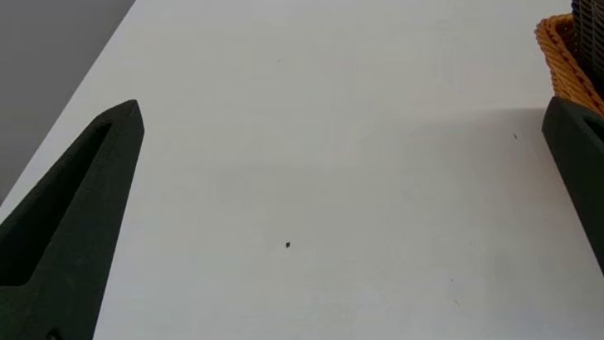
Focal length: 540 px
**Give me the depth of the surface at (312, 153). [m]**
0.437 metres

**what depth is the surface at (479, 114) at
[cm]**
46.9 centimetres

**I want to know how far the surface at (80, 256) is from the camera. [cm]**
8.7 centimetres

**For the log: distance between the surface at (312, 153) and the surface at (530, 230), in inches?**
6.8 inches

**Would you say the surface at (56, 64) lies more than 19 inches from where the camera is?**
Yep

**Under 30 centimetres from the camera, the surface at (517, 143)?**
Nope

